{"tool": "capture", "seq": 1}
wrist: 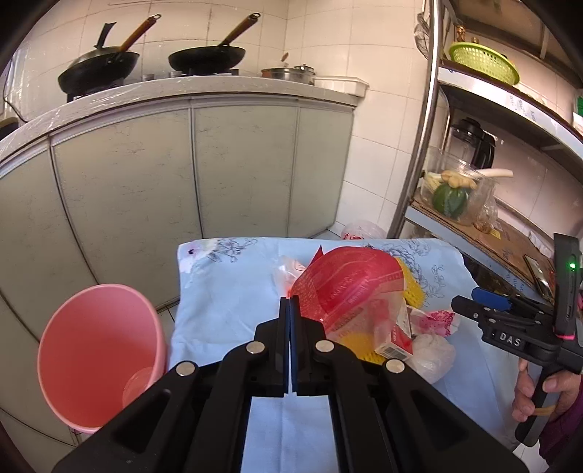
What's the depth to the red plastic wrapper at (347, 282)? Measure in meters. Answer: 0.125
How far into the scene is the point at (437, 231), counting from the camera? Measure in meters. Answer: 0.494
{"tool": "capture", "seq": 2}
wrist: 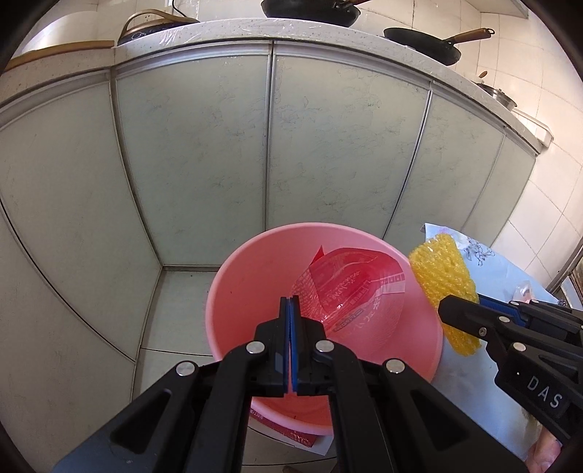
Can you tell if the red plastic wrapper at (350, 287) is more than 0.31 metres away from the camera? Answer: nope
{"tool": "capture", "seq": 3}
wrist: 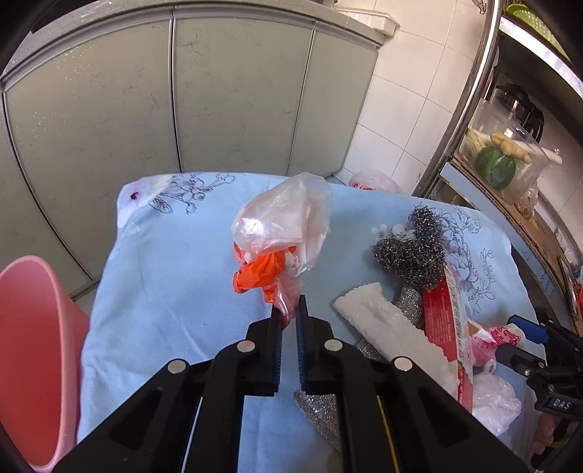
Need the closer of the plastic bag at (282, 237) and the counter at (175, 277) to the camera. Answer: plastic bag
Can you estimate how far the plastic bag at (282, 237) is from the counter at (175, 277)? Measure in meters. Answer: 0.101
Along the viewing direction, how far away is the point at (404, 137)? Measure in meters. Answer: 0.747
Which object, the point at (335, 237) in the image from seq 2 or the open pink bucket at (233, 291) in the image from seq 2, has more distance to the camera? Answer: point at (335, 237) in the image from seq 2
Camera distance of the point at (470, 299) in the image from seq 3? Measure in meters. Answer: 0.183
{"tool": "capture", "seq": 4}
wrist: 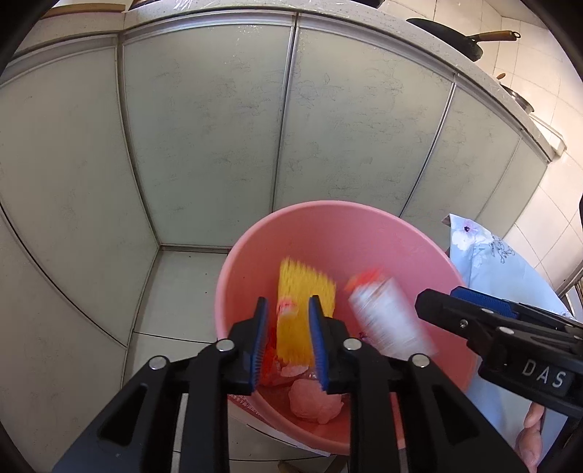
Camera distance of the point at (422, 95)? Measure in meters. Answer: 0.365
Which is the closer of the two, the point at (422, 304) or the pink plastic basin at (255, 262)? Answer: point at (422, 304)
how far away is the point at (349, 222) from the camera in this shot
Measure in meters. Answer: 0.236
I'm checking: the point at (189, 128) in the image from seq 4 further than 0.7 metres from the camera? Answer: nope
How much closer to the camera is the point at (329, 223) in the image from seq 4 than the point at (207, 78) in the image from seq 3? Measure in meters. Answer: 0.149
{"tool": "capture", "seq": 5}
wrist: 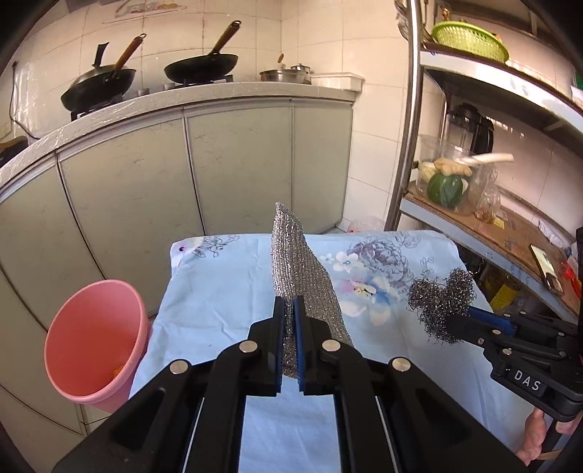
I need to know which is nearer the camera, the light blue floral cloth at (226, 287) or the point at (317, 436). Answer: point at (317, 436)
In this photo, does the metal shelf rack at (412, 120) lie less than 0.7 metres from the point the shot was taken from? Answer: yep
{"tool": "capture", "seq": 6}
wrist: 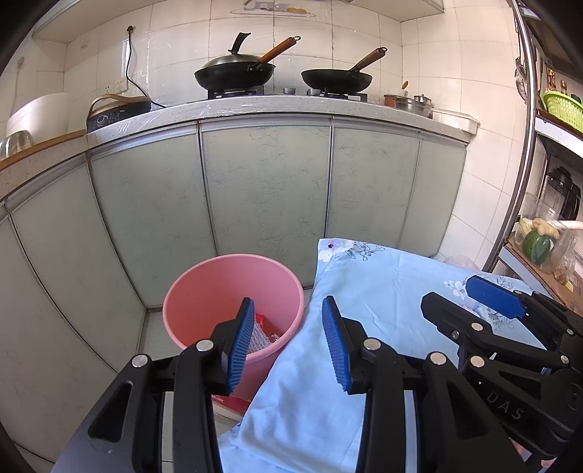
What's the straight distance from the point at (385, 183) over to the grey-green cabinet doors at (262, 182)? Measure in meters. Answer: 0.461
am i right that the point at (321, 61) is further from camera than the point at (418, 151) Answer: yep
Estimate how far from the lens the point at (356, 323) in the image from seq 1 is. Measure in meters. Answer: 0.127
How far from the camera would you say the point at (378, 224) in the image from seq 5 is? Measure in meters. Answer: 1.039
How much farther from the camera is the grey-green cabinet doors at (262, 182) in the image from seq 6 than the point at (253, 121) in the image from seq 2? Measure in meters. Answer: 0.228
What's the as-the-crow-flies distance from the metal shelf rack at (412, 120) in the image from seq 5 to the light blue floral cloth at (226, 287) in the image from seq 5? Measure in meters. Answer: 0.533
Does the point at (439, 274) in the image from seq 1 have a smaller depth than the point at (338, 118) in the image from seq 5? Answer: yep
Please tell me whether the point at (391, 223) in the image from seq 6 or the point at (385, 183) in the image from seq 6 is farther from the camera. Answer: point at (391, 223) in the image from seq 6
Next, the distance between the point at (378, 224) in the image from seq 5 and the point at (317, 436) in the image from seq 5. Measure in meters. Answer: 1.016
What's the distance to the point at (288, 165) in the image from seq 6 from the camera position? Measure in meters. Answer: 0.654
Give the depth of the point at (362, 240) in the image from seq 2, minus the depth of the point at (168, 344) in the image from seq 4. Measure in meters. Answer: -0.255
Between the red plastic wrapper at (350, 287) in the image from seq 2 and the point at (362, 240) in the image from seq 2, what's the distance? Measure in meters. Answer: 0.146
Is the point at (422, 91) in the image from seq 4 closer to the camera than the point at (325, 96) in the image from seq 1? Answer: yep
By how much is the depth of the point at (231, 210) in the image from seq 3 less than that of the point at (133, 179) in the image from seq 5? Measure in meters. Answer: 0.303
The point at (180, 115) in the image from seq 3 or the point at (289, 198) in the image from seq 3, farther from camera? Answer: point at (180, 115) in the image from seq 3
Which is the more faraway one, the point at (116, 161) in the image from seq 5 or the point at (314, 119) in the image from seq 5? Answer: point at (314, 119) in the image from seq 5
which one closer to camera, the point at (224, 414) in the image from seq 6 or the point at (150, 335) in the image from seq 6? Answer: point at (224, 414) in the image from seq 6
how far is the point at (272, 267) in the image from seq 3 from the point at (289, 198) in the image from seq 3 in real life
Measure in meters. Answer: 0.031
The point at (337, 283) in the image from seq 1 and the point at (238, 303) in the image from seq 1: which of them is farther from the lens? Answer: point at (238, 303) in the image from seq 1
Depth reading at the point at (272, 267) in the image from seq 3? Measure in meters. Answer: 0.099
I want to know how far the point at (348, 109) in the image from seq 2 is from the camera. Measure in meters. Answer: 0.430
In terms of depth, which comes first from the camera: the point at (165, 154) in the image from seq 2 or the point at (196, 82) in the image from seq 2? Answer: point at (196, 82) in the image from seq 2
